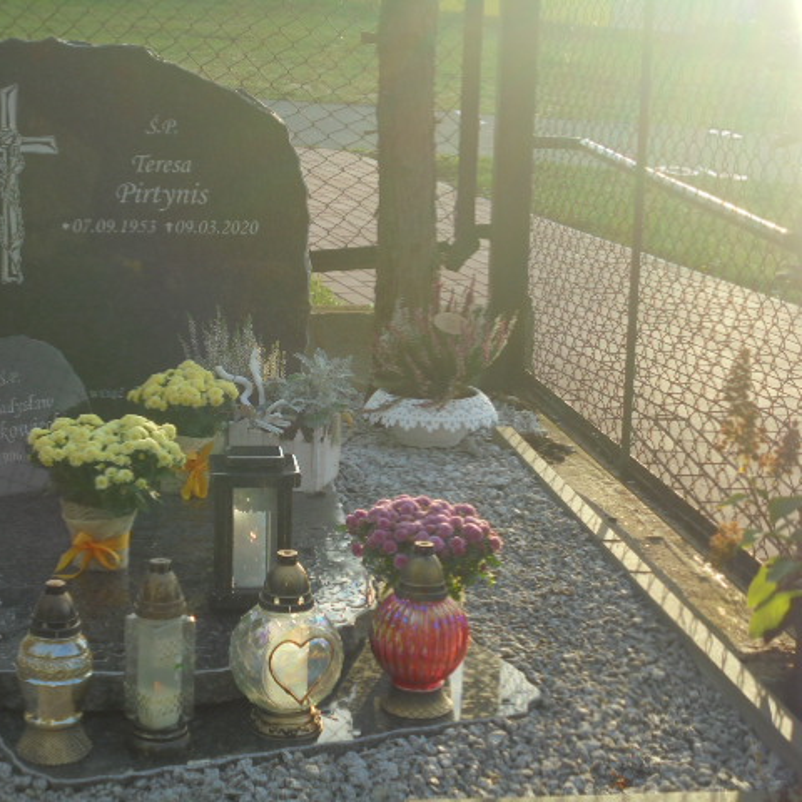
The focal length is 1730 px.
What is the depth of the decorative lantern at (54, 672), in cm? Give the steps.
Opposite edges: (54, 578), (54, 767)
Physical size ≈ 28.8 cm
Apparent size = 767 - 578 = 189 px
Depth = focal length × physical size / apparent size = 1730 × 28.8 / 189 = 263.6 cm
